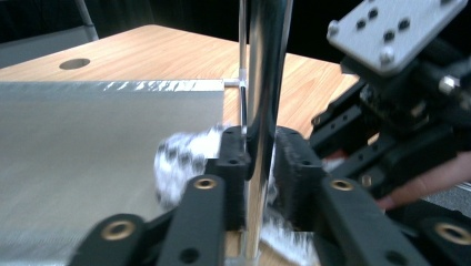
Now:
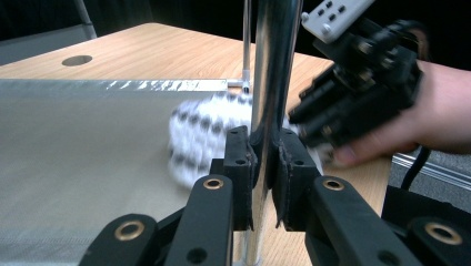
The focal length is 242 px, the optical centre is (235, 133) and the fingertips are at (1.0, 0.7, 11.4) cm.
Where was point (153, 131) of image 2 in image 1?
[152, 131]
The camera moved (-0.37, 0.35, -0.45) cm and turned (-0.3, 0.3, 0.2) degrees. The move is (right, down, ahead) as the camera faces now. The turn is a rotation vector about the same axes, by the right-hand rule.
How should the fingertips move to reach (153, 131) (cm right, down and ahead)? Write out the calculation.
Match in image 1: (152, 131)
Lens distortion: small
With the camera's turn undone = (152, 131) rotated by (0.3, -0.3, -0.2) degrees = (151, 130)
Parallax in x = 151 − 153 = -2 px, too small to triangulate
Depth ≈ 27.9 cm
Right of the camera = (x − centre x) × depth / focal length = (153 − 235) × 27.9 / 242 = -9.5 cm
Down from the camera = (y − centre y) × depth / focal length = (131 − 133) × 27.9 / 242 = -0.2 cm
Offset = (right, down, depth) − fingertips = (-9.5, -0.2, 27.9) − (1.0, 0.7, 11.4) = (-10.5, -0.9, 16.5) cm
Would closing now pinch that exact spot? no
